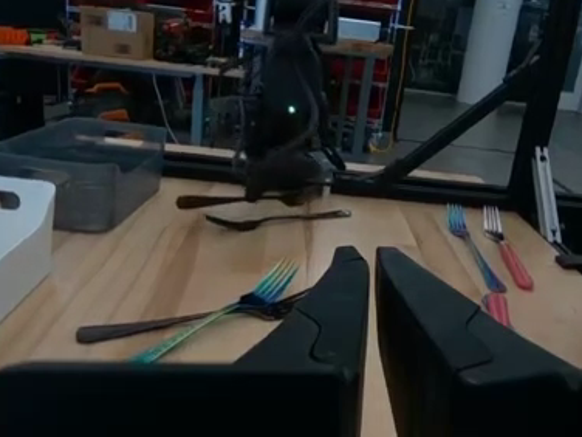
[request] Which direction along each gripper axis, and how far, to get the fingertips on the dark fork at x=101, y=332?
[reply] 19.0 centimetres to the left, then 18.1 centimetres down, then 22.7 centimetres forward
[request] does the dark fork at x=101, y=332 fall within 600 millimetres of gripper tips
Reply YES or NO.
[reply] YES
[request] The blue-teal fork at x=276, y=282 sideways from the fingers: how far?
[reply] 6.6 centimetres to the left
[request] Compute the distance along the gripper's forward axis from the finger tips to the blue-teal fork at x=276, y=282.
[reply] 32.3 centimetres
